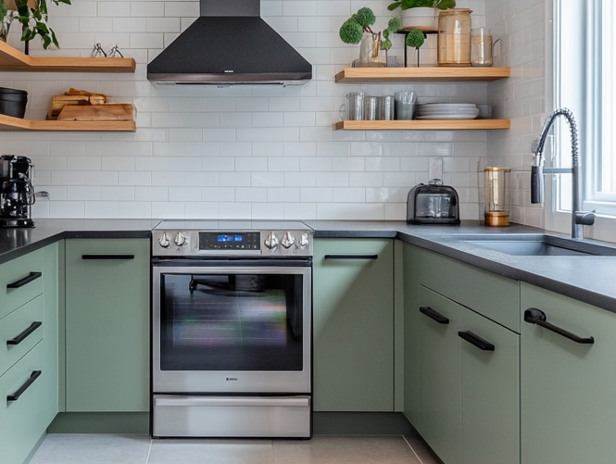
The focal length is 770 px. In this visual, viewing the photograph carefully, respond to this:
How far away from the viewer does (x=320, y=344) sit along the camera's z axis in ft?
11.3

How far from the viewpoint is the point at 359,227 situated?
140 inches

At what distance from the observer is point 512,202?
12.6 feet

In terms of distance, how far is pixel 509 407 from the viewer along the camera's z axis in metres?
2.29

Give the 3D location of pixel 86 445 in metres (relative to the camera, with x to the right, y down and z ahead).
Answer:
(-0.95, 0.91, 3.30)

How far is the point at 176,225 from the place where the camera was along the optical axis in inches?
137

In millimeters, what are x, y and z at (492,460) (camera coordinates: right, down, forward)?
(552, 689, 2458)

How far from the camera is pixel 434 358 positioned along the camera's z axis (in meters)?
3.04

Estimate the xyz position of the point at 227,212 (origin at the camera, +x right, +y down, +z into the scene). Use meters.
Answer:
(-0.43, -0.10, 4.02)

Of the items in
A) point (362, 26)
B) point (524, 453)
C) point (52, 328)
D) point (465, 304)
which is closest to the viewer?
point (524, 453)

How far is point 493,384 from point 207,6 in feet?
7.65

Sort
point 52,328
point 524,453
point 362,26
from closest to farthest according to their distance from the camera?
point 524,453, point 52,328, point 362,26

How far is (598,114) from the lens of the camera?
127 inches

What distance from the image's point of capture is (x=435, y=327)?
302cm

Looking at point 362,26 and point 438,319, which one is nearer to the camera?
point 438,319

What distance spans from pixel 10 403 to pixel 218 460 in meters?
0.95

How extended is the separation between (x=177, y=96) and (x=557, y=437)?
8.70ft

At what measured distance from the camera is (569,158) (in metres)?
3.39

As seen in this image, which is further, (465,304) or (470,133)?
(470,133)

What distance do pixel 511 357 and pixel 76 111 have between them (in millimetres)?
2450

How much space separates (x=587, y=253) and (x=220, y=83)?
1.82 m

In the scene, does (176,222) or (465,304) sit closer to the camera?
(465,304)

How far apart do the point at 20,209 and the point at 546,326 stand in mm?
2420
